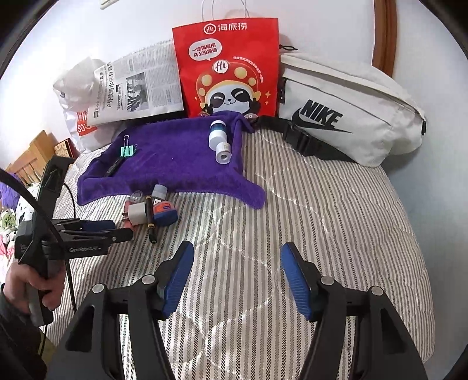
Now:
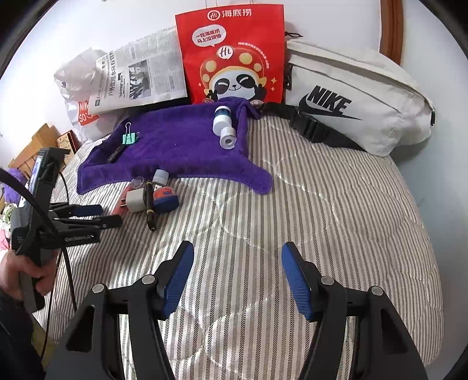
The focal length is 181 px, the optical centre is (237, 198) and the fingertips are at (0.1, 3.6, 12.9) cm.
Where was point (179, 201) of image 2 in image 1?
[178, 215]
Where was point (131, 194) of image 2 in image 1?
[133, 208]
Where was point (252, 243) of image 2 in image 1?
[246, 255]
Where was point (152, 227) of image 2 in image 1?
[153, 240]
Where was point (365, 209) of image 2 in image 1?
[354, 220]
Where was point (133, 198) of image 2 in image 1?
[134, 212]
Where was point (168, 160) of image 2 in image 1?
[166, 175]
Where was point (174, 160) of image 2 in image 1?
[172, 175]
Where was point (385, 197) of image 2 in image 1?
[374, 207]
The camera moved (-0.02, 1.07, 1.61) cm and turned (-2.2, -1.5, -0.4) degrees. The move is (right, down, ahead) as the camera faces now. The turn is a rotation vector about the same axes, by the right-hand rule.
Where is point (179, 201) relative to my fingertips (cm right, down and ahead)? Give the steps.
In image 1: (178, 215)
Lens distortion: small
Corrected for the turn = (178, 215) rotated by (2.2, 1.5, 0.4) degrees = (183, 208)
Parallax in y = 208 - 201 = 7 px, too small to triangulate
Estimated depth ~ 24.8 cm
Right of the camera ~ -8.3 cm
Down from the camera ~ 0.4 cm
Offset = (right, down, depth) - fingertips = (-8.3, 0.4, 24.8) - (0.1, 3.6, 12.9) = (-8.4, -3.2, 11.9) cm
Is that point where the fingertips would close? no
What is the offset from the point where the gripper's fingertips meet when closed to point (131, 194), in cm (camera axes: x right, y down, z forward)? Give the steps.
In image 1: (133, 208)
Lens distortion: too large to triangulate
Estimated depth ~ 23.1 cm
Right of the camera ~ -15.5 cm
Down from the camera ~ -0.5 cm
Offset = (right, down, depth) - fingertips = (-15.5, -0.5, 23.1) - (0.1, 3.6, 12.9) = (-15.6, -4.1, 10.2) cm
Is that point where the fingertips would close? no
